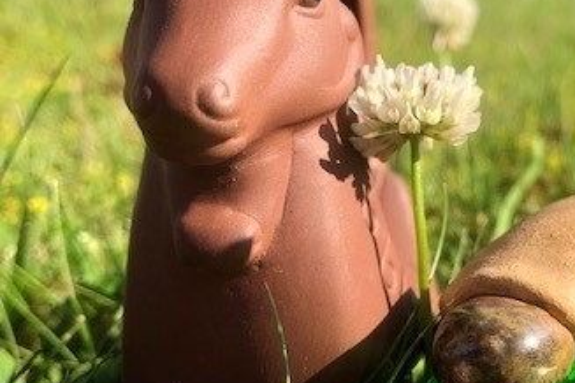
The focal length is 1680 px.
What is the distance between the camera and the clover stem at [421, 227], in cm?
27cm.

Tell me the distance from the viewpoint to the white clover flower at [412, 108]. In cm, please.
That's 26cm.

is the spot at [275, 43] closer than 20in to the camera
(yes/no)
yes

